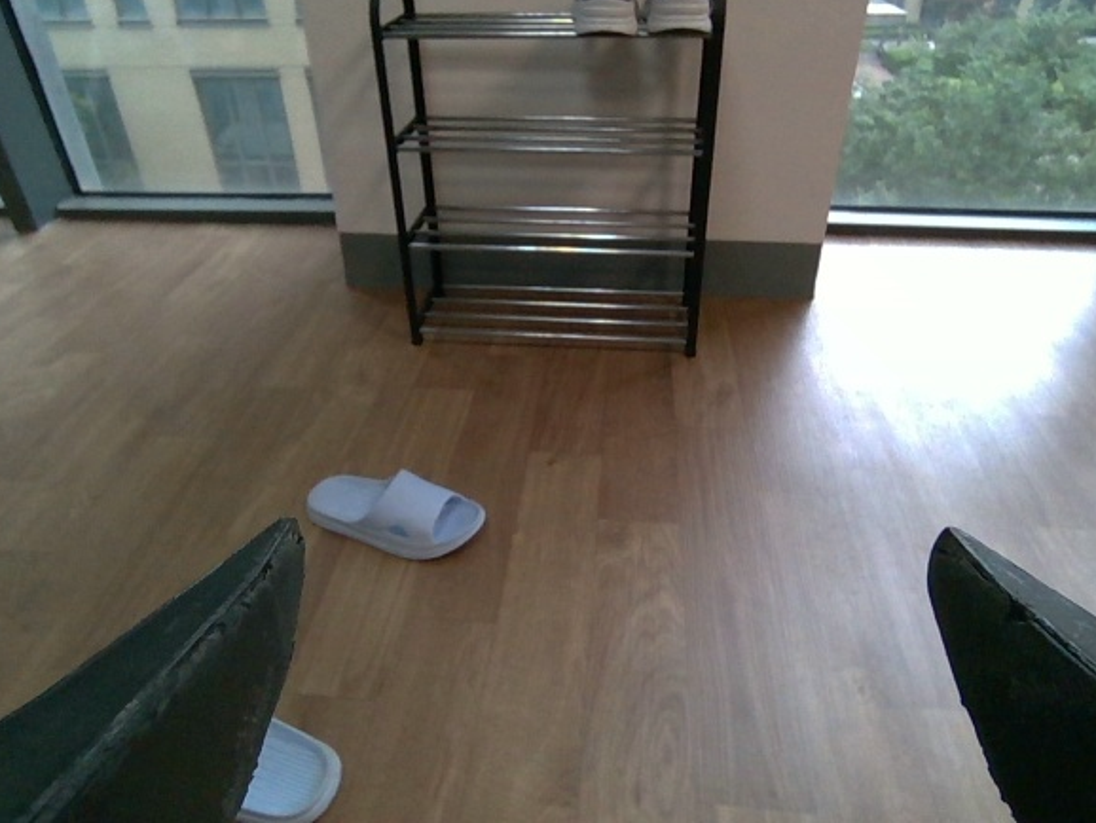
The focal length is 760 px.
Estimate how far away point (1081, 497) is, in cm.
92.5
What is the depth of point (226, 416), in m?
1.069
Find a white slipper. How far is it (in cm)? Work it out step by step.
Location: (406, 514)
Edges: (381, 547), (410, 473)
Apparent span = √((410 − 381)² + (547 − 473)²) = 79 px
True span ≈ 8.9 cm
Depth = focal length × true span / apparent span = 760 × 8.9 / 79 = 85.6 cm
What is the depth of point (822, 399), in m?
1.107
